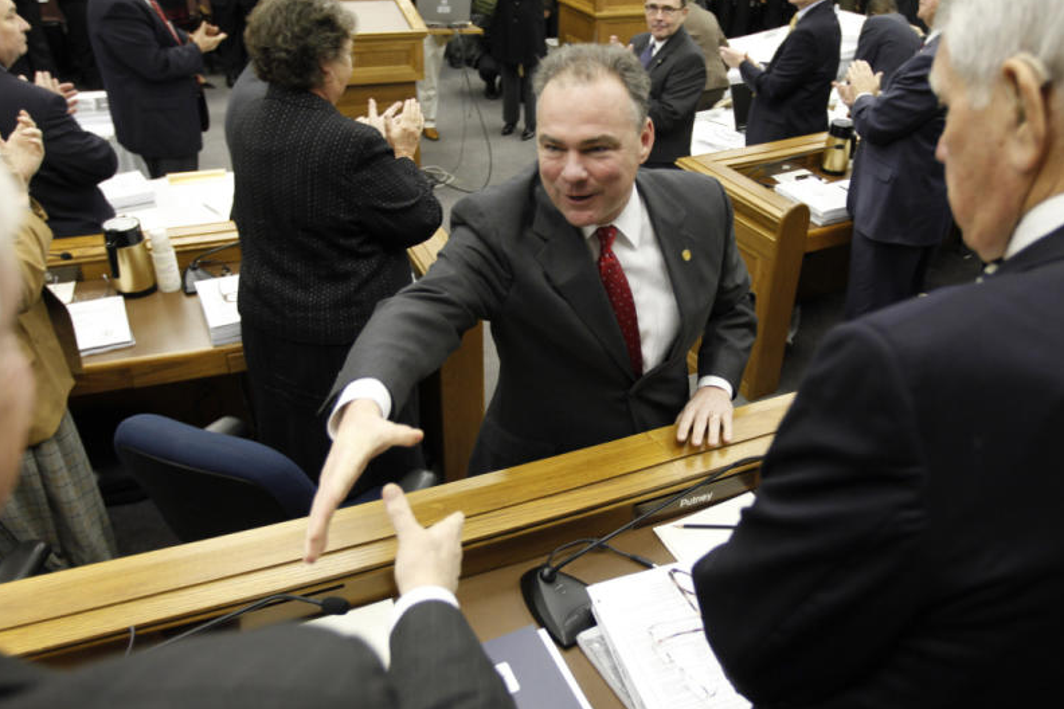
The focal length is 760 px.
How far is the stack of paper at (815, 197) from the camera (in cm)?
342.8
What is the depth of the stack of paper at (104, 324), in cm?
230.1
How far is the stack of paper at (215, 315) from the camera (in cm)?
242.2
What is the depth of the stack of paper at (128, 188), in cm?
317.5
